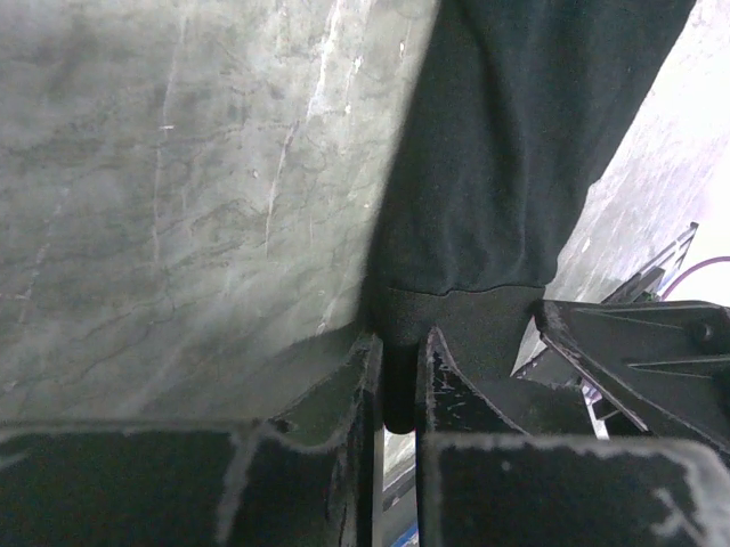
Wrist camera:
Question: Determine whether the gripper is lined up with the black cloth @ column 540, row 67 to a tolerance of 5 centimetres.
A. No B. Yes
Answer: A

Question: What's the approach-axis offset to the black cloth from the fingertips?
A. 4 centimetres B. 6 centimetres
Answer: B

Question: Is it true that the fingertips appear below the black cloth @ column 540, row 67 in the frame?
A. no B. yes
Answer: B

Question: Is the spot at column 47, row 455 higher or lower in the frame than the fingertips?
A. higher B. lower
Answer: B

